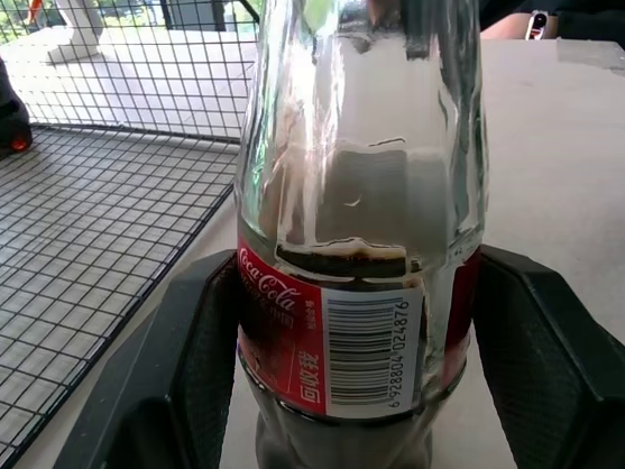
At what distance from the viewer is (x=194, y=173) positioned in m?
0.304

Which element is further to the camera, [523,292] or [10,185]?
[10,185]

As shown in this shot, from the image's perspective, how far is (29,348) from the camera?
0.194 m

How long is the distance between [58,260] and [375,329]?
0.730ft

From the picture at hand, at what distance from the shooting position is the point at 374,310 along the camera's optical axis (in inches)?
2.81

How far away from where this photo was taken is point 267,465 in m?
0.118

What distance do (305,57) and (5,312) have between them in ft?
0.700

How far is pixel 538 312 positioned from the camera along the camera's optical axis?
0.069 m

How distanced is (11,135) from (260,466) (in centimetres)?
32.5

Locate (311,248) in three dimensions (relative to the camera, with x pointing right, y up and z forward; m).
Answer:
(0.000, -0.002, 0.071)

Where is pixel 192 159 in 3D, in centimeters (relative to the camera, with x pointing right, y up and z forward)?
(-8.6, 5.4, 32.0)

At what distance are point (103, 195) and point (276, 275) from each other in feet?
0.830

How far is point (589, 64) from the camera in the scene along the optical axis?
0.435m

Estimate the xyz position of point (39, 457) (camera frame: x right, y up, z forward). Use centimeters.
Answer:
(-9.7, -7.9, 15.6)

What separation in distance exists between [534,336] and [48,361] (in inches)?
7.60

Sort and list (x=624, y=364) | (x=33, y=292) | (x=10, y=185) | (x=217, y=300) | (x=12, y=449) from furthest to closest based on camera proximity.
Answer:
(x=10, y=185)
(x=33, y=292)
(x=12, y=449)
(x=217, y=300)
(x=624, y=364)

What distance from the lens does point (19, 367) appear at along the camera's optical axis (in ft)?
0.610

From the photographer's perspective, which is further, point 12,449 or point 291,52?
point 12,449

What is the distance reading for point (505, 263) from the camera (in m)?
0.081

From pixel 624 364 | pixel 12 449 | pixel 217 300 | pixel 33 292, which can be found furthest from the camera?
pixel 33 292

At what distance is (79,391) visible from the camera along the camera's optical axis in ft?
0.579

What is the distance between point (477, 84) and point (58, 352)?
0.196 meters

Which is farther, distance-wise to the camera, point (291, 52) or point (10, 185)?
point (10, 185)
